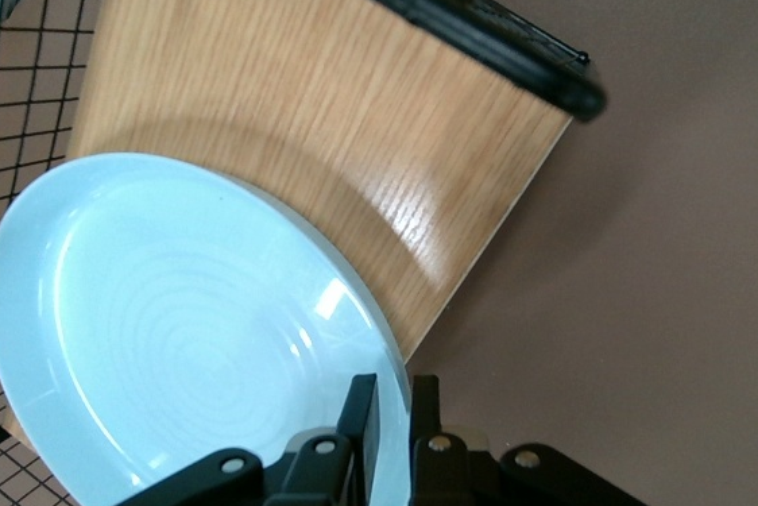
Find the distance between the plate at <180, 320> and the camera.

about 0.198 m

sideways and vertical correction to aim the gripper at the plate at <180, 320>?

left 0.084 m and up 0.015 m

